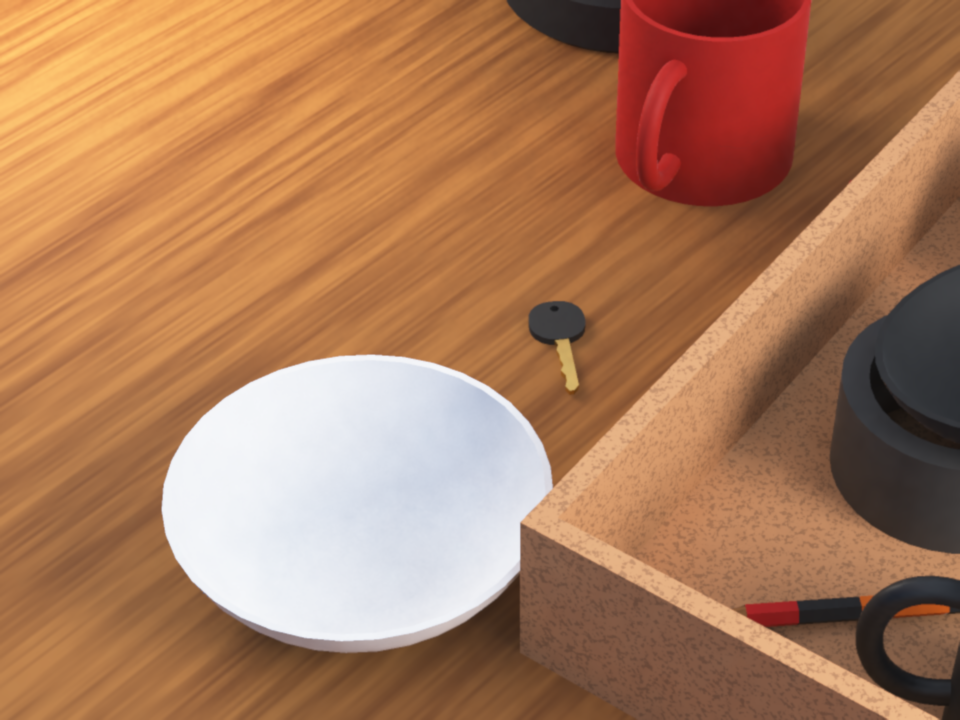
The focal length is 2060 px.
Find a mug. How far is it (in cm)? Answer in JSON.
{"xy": [709, 96], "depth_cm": 95.6}
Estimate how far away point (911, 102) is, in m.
1.060
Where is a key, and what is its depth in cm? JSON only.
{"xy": [559, 333], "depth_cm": 93.0}
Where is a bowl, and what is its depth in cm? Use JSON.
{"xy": [355, 501], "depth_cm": 85.5}
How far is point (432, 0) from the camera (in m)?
1.134
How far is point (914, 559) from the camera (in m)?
0.830
